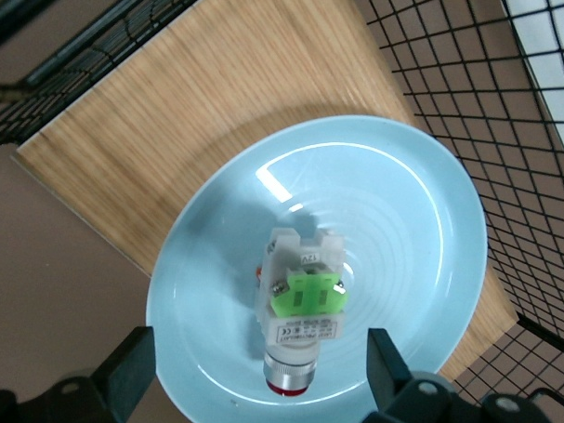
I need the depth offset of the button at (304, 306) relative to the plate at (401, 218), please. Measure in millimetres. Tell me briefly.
About -39 millimetres.
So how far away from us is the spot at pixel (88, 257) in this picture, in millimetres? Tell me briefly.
Depth: 311 millimetres.
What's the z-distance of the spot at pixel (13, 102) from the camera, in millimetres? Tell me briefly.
Approximately 127 millimetres.
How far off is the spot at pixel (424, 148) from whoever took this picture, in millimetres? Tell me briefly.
174 millimetres, roughly.
